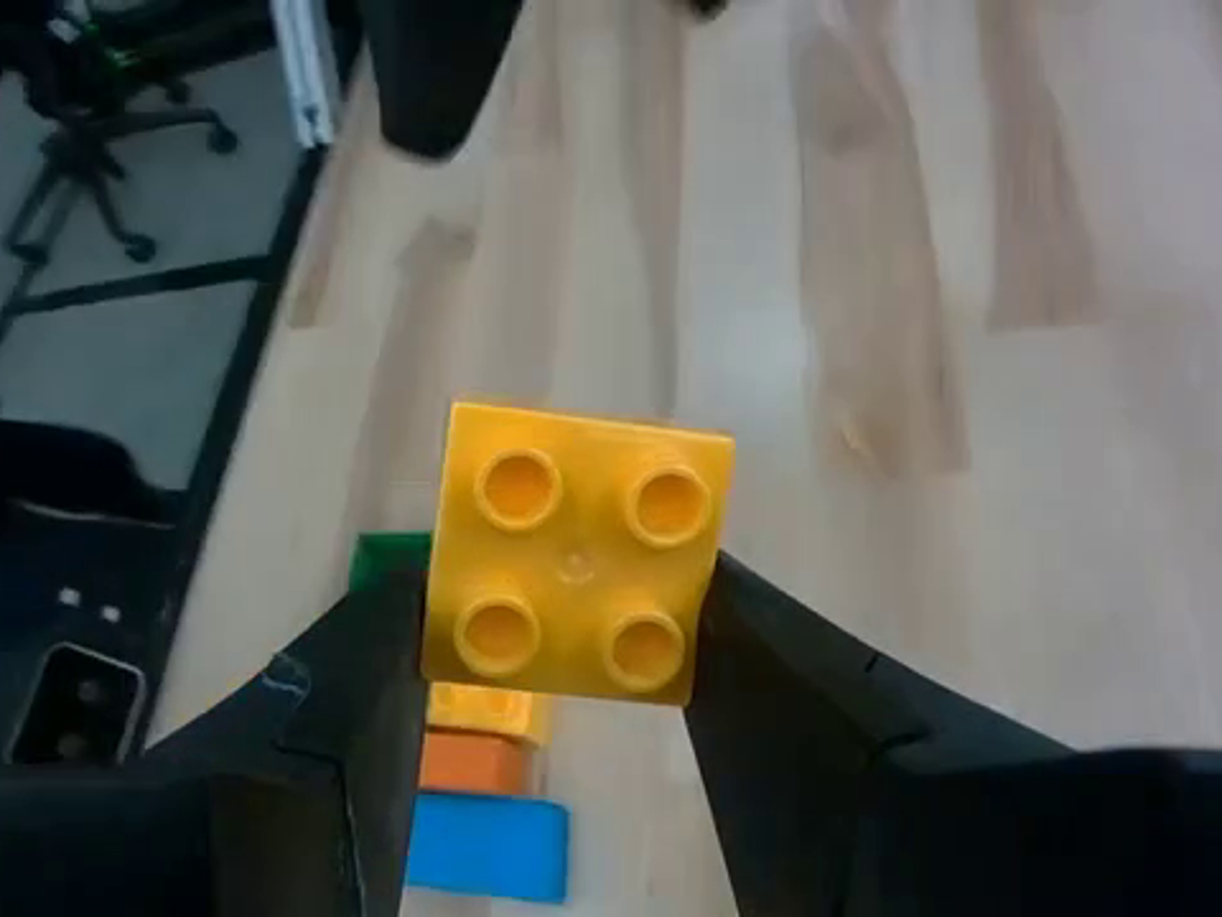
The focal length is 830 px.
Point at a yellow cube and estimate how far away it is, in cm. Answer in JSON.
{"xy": [579, 520], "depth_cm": 8.8}
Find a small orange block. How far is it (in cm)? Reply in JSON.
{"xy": [477, 762], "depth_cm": 22.7}
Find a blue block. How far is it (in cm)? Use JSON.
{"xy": [487, 849], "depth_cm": 22.2}
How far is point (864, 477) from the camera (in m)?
0.250
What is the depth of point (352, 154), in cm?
43.6
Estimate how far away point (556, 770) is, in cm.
24.1
